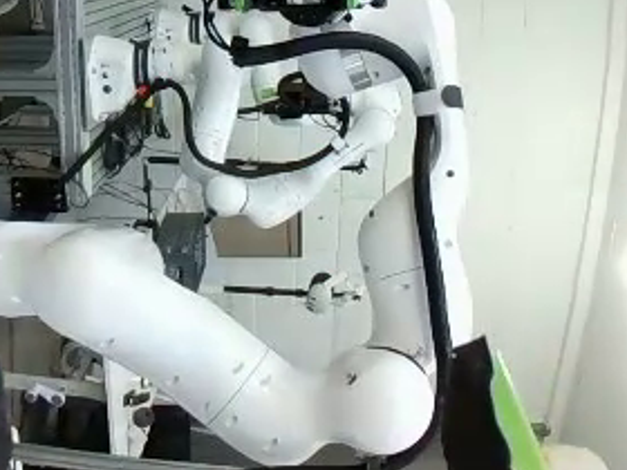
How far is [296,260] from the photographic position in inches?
140.56

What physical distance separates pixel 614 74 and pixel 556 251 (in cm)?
92.0

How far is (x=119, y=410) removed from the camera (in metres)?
2.25

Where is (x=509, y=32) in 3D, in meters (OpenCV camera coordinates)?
(0.912, -0.898, 3.561)

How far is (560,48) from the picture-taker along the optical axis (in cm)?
357.8

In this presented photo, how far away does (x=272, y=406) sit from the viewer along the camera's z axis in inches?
30.89

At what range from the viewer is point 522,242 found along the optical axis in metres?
3.97

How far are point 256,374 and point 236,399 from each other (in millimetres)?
31

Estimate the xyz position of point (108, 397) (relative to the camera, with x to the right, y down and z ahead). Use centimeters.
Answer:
(-56.3, 46.4, 220.3)

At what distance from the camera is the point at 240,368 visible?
787 mm

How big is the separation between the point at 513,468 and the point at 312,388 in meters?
0.70

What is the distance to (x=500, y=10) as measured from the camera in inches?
138.56

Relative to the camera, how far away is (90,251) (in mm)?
797

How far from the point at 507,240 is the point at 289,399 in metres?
3.33

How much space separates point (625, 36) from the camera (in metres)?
3.45

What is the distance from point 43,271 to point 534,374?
383.9 centimetres

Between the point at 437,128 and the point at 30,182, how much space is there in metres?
1.46

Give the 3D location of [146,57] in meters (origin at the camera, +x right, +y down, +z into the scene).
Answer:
(-0.415, -0.448, 1.978)
